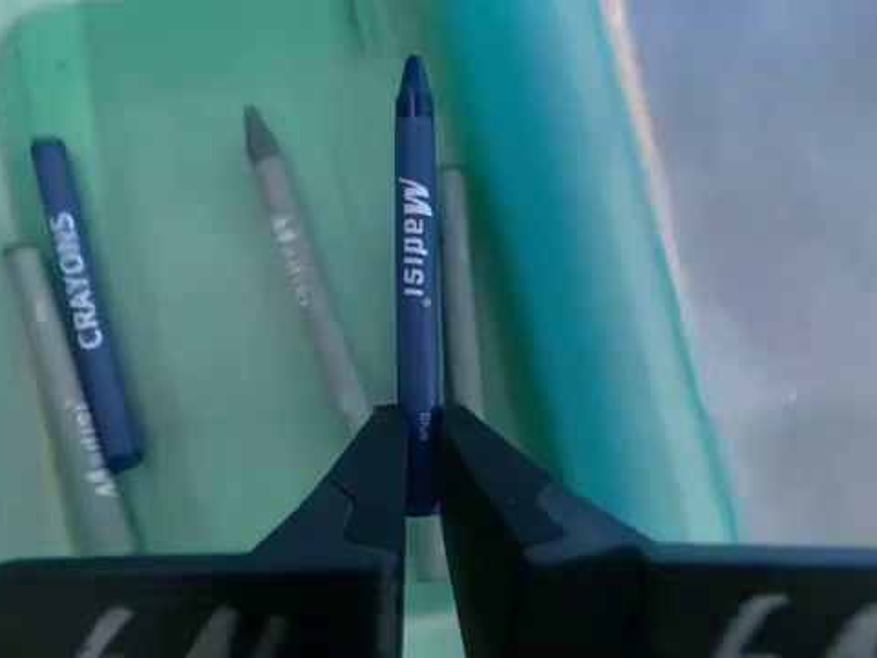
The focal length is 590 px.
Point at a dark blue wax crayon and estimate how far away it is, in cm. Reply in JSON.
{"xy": [88, 320], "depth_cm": 13.8}
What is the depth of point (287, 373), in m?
0.150
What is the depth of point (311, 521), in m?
0.064
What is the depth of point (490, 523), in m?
0.067
